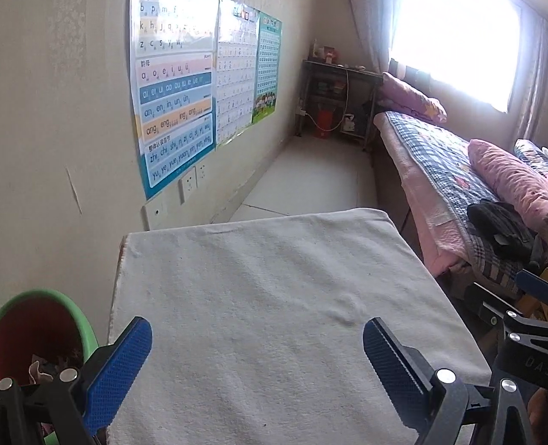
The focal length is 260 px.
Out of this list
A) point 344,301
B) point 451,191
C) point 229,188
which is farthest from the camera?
point 229,188

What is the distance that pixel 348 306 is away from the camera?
0.36 m

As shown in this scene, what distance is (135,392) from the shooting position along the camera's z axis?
218 millimetres

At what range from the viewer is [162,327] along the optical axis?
11.63 inches

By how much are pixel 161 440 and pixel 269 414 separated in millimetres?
122

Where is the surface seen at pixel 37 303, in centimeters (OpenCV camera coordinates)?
(-35.3, 11.2, 25.7)

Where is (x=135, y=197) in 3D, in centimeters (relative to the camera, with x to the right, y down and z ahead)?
(-33.2, -6.5, 56.9)

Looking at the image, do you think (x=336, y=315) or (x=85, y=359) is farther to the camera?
(x=336, y=315)

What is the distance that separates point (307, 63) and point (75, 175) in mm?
2273

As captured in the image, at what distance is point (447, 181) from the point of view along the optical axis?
70.3cm

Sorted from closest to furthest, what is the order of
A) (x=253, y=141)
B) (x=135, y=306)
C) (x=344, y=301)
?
(x=135, y=306), (x=344, y=301), (x=253, y=141)

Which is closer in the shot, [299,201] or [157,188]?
[157,188]

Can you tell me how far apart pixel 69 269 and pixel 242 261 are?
1.161 feet

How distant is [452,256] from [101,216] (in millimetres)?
758

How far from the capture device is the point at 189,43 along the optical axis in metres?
0.57

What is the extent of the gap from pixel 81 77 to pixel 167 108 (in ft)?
0.93

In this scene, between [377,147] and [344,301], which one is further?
[377,147]

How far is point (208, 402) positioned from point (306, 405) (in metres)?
0.11

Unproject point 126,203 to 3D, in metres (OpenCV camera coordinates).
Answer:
(-0.341, -0.052, 0.541)

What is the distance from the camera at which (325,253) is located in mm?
446

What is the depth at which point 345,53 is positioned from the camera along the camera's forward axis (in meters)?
2.09

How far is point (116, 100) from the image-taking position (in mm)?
420

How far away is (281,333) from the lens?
31.4 centimetres
